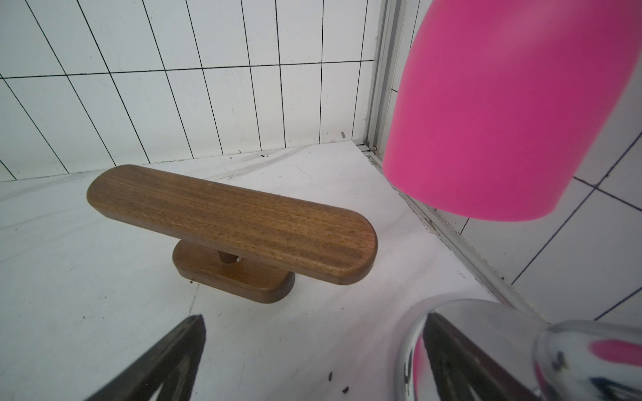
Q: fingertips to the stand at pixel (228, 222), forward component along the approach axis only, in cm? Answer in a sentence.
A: For the fingertips to be even with the stand at pixel (228, 222), the arm must advance 8.2 centimetres.
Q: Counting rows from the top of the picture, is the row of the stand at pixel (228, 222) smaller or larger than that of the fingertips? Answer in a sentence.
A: The row number is smaller for the stand at pixel (228, 222).
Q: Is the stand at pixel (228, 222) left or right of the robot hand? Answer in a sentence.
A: To reach the stand at pixel (228, 222), the hand has to go left.
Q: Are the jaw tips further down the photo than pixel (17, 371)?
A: No.
